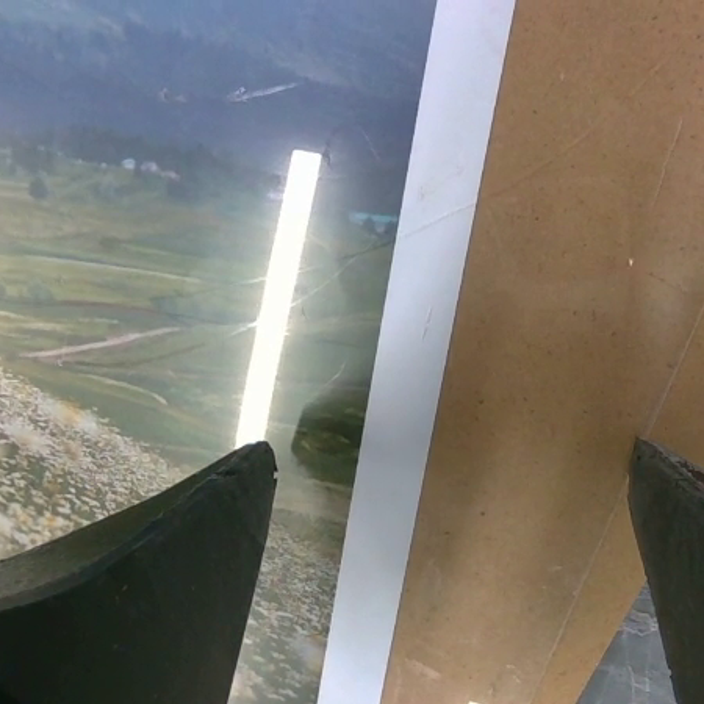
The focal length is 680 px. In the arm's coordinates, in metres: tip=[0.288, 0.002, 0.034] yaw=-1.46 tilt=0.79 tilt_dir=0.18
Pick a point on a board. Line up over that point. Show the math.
Board: pixel (578, 313)
Where the gripper would land: (451, 446)
Error right in the picture ≈ 0.029 m
Error up in the picture ≈ 0.032 m
Picture right, in the arm's axes = (cos(yaw), sin(yaw)) = (cos(-1.46), sin(-1.46)) = (0.111, -0.994)
Picture up, in the arm's axes = (-sin(yaw), cos(yaw)) = (0.994, 0.111)
Move = error right × picture right + error up × picture up = 0.029 × (0.111, -0.994) + 0.032 × (0.994, 0.111) = (0.035, -0.025) m
Target = tip + move = (0.288, 0.002) + (0.035, -0.025) = (0.323, -0.023) m
Length of the move = √(0.035² + (-0.025)²) = 0.043 m
Lined up before moving (within 0.02 m)? 0.043 ≥ 0.02, so no
